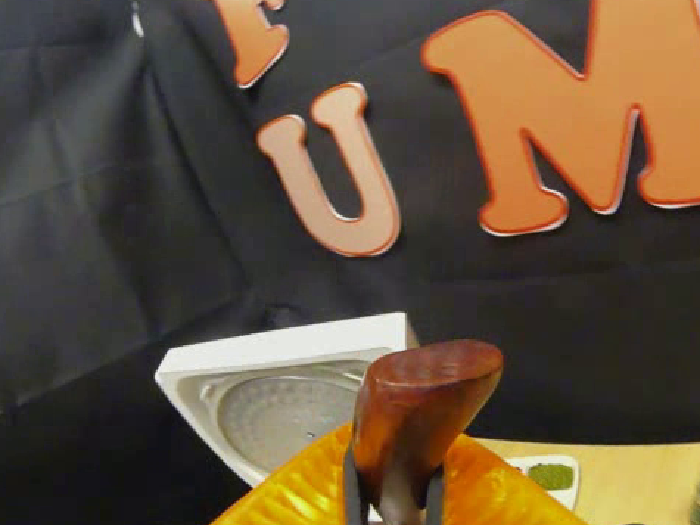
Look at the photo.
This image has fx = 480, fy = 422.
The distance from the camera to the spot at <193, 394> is 35.4 cm.
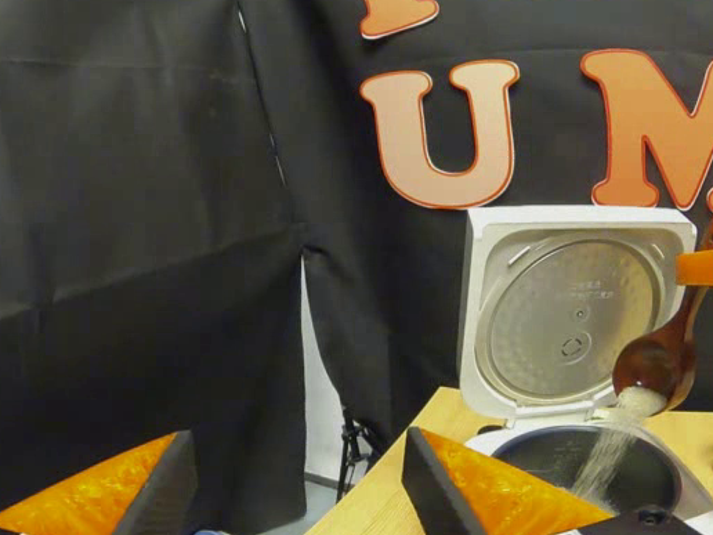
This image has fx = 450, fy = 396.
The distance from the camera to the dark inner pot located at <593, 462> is 42.5 cm.
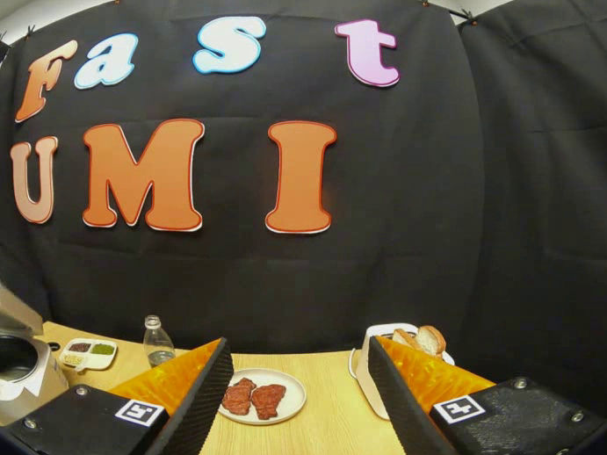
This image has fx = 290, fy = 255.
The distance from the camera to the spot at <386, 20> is 62.4 cm.
